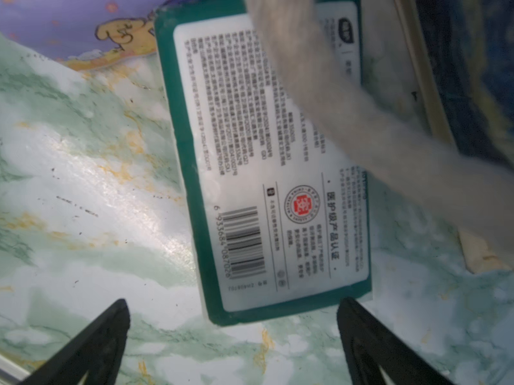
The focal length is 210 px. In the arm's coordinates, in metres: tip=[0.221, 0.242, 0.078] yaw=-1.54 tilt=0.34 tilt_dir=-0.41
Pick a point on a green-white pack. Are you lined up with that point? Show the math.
Green-white pack: at (268, 166)
Spot straight below the gripper: (227, 298)
Error right in the image ≈ 0.018 m
Error up in the image ≈ 0.058 m
Image right, in the arm's axes = (cos(yaw), sin(yaw)) = (cos(-1.54), sin(-1.54)) = (0.031, -1.000)
Image up, in the arm's axes = (-sin(yaw), cos(yaw)) = (1.000, 0.031)
Move = error right × image right + error up × image up = 0.018 × (0.031, -1.000) + 0.058 × (1.000, 0.031) = (0.059, -0.016) m
Target = tip + move = (0.221, 0.242) + (0.059, -0.016) = (0.280, 0.226) m
Length of the move = √(0.059² + (-0.016)²) = 0.061 m
Lined up (within 0.02 m)? 0.061 ≥ 0.02, so no
